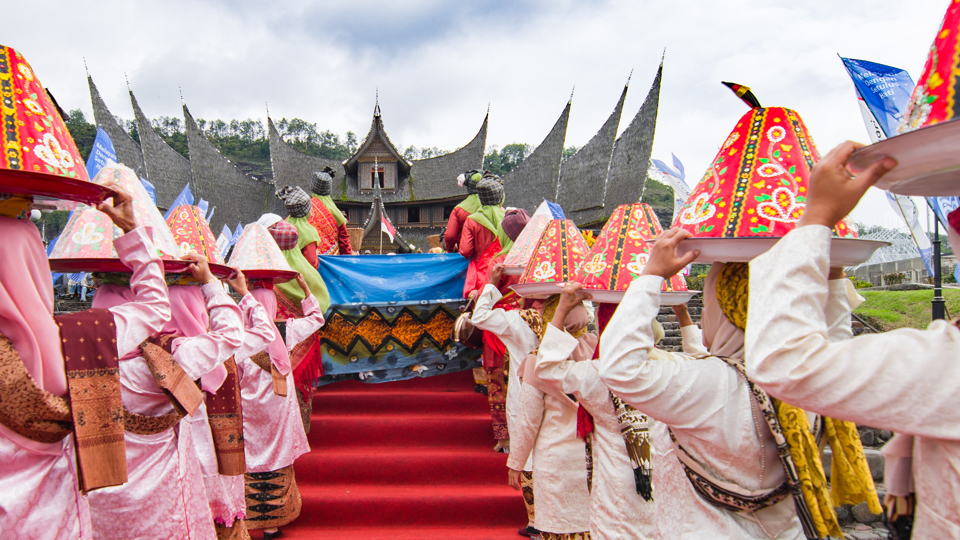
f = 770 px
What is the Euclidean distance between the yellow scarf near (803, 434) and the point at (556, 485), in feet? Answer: 4.3 ft
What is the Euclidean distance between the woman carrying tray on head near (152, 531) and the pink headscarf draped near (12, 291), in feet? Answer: 3.0 ft
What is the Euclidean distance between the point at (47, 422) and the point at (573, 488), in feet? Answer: 6.3 ft
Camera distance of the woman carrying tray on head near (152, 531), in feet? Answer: 7.7 ft
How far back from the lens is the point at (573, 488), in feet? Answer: 9.5 ft
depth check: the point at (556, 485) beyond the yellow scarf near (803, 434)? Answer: yep
